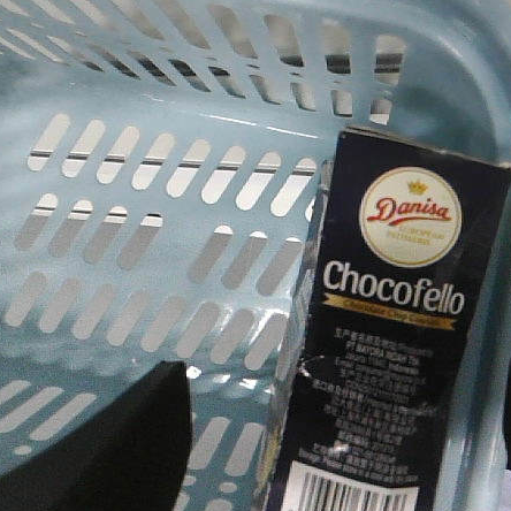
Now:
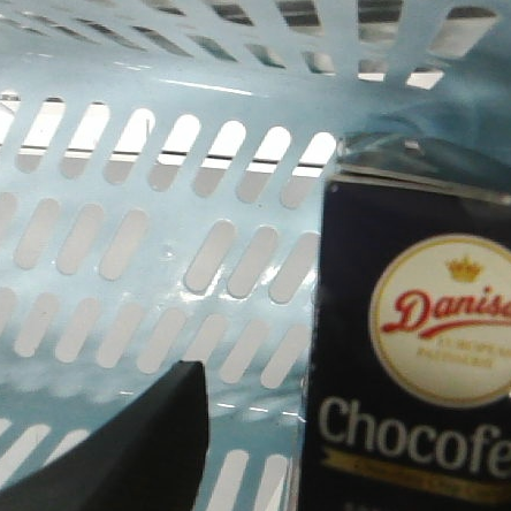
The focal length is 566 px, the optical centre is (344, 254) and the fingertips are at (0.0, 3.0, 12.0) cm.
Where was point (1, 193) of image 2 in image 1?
[45, 194]
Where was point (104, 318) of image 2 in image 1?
[117, 302]
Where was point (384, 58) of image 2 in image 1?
[347, 87]
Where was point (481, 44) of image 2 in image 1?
[403, 73]
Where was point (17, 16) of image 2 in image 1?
[85, 49]
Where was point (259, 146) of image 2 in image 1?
[256, 166]
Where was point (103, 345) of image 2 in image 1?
[113, 326]
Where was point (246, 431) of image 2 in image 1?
[229, 404]
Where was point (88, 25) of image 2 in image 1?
[136, 60]
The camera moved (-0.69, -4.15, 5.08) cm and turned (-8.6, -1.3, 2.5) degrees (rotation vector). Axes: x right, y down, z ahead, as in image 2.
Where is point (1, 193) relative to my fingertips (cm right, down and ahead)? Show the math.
Match in image 1: (45, 194)
Lens distortion: small
Corrected for the turn = (45, 194) rotated by (8.6, 1.3, -2.5) degrees = (50, 121)
Disparity in y = 121 − 193 = -72 px
Pixels from centre = 121 − 254 = -133 px
Depth = (focal length × move down − pixels from centre × move ahead) / disparity = (566 × (-4.15) − (-133) × 5.08) / (-72) = (-2348.9 − (-675.64)) / (-72) = -1673.26 / (-72) = 23.2 cm
Right of the camera ≈ -13.9 cm
Down from the camera ≈ -2.4 cm
From the fingertips = (right, down, depth) − fingertips = (-13.9, -2.4, 23.2) − (0.0, 3.0, 12.0) = (-13.9, -5.4, 11.2) cm
Between the fingers? no
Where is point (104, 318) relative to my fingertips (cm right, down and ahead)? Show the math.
Match in image 1: (117, 302)
Lens distortion: small
Corrected for the turn = (117, 302) rotated by (8.6, 1.3, -2.5) degrees = (133, 226)
Disparity in y = 226 − 318 = -92 px
Pixels from centre = 226 − 254 = -28 px
Depth = (focal length × move down − pixels from centre × move ahead) / disparity = (566 × (-4.15) − (-28) × 5.08) / (-92) = (-2348.9 − (-142.24)) / (-92) = -2206.66 / (-92) = 24.0 cm
Right of the camera = (x − centre x) × depth / focal length = (104 − 344) × 24.0 / 566 = -10.2 cm
Down from the camera = (y − centre y) × depth / focal length = (318 − 254) × 24.0 / 566 = 2.7 cm
From the fingertips = (right, down, depth) − fingertips = (-10.2, 2.7, 24.0) − (0.0, 3.0, 12.0) = (-10.2, -0.3, 12.0) cm
Between the fingers? no
